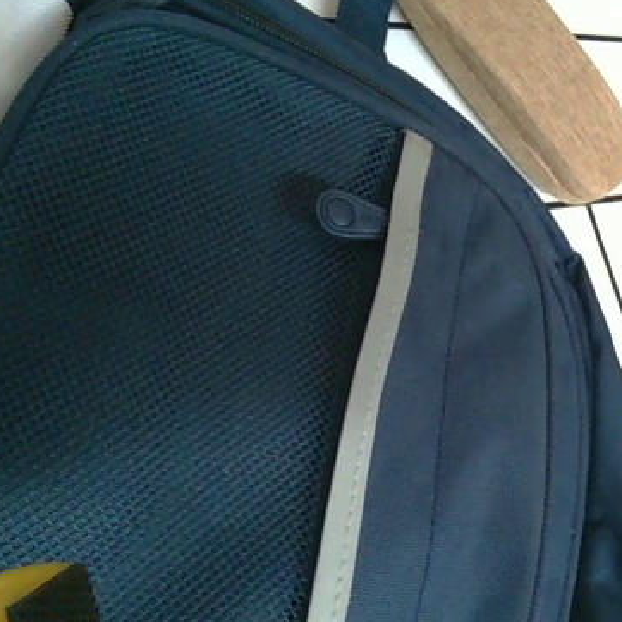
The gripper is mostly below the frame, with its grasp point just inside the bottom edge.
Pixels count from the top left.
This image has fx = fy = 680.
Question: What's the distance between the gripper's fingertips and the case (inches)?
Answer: 11.6 inches

